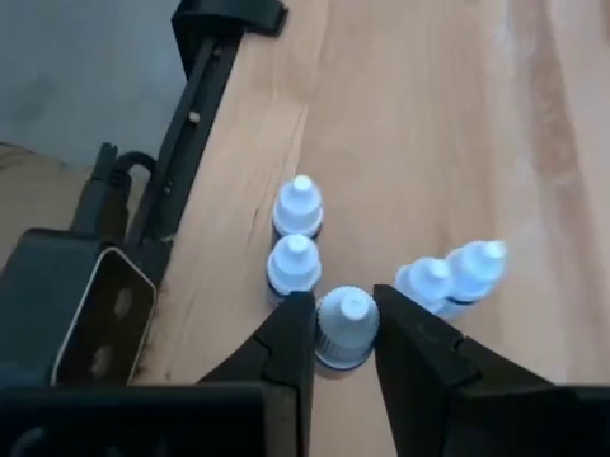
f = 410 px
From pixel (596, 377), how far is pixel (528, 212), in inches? Around 2.9 inches.
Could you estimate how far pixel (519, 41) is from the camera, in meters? 0.248 meters.
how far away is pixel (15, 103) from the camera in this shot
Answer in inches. That's 47.7 inches.
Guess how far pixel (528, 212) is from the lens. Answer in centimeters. 19.2 centimeters or so.
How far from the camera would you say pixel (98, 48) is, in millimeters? The depth is 1337 millimeters.
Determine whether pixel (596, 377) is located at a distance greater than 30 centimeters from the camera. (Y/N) N.
